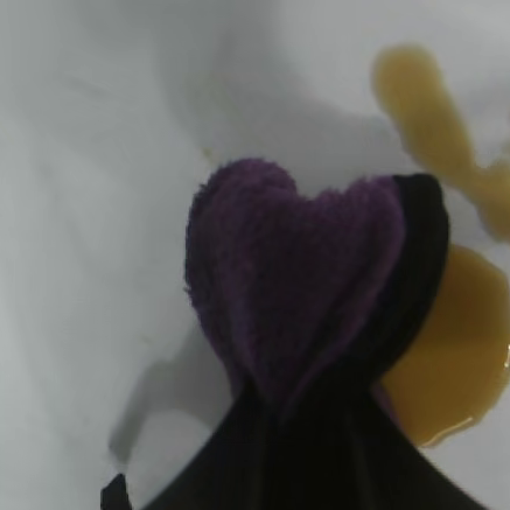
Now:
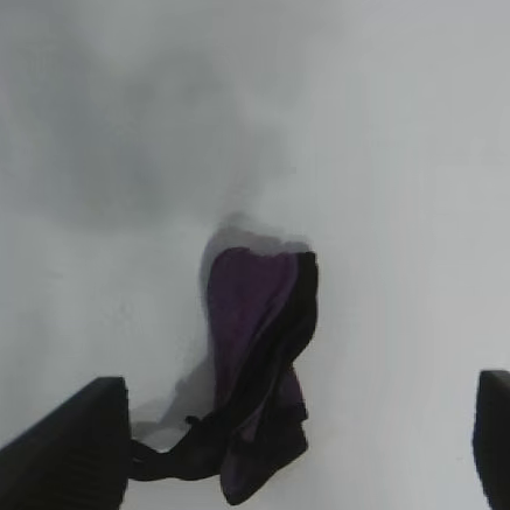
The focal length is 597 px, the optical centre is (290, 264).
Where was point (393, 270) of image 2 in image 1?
out of view
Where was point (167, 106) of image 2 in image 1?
out of view
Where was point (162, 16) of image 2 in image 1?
out of view
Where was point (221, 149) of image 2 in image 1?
out of view
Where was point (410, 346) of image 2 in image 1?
out of view
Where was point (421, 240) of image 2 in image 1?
out of view
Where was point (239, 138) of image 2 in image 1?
out of view
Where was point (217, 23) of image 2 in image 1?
out of view
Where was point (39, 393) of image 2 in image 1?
[97, 309]
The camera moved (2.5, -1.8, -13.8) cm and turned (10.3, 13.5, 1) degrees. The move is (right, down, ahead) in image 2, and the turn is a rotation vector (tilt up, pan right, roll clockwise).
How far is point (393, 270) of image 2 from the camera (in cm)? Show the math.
In image 1: out of view, so can't triangulate
Depth by eye: about 27.7 cm
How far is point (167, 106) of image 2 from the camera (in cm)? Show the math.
In image 1: out of view, so can't triangulate
Depth by eye: about 28.0 cm
